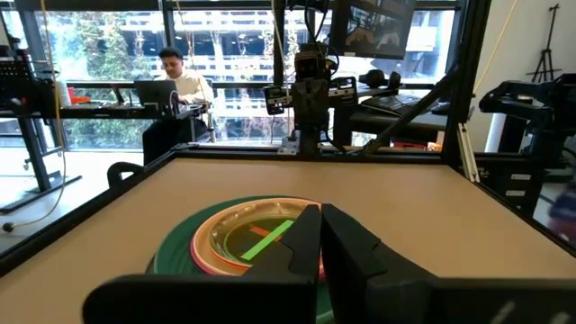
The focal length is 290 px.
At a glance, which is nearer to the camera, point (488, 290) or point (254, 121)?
point (488, 290)

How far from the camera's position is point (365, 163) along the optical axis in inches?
29.04

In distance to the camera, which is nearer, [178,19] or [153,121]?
[153,121]

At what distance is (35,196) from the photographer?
234.3cm

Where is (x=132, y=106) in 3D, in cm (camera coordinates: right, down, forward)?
(-108.3, -40.0, 198.4)

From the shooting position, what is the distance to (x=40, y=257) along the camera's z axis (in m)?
0.371

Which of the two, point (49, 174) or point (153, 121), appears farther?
point (49, 174)

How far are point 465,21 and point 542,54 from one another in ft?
10.250

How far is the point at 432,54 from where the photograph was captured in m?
3.241

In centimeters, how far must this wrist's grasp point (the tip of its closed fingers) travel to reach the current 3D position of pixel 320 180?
52.6

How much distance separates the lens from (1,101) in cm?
186.6

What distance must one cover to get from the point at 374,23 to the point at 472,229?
89.1cm

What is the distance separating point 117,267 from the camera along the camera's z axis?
0.354 m

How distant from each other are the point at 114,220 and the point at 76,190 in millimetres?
2511

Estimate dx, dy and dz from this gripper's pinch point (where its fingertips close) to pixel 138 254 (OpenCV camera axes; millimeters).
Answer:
(-210, 98, 270)

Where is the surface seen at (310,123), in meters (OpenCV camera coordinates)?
(0.048, -0.103, 0.730)

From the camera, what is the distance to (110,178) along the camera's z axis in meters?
0.623

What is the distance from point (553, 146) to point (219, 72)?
9.828ft

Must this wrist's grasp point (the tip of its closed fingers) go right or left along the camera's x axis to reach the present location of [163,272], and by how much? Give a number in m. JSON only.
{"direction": "left", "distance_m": 0.140}

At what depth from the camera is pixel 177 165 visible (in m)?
0.718

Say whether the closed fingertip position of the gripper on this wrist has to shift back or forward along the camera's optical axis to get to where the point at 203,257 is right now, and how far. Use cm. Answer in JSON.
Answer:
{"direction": "forward", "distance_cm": 19.4}

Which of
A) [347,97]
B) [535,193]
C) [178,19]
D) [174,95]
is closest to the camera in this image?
[347,97]

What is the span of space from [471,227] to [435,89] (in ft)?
1.215

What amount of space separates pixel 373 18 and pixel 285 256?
1.187m

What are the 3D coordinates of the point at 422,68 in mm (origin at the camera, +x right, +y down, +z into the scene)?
(1499, -1093, 3294)

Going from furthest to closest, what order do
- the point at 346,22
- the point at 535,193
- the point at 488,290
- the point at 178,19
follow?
the point at 178,19 > the point at 346,22 > the point at 535,193 > the point at 488,290

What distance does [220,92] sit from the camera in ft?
10.561
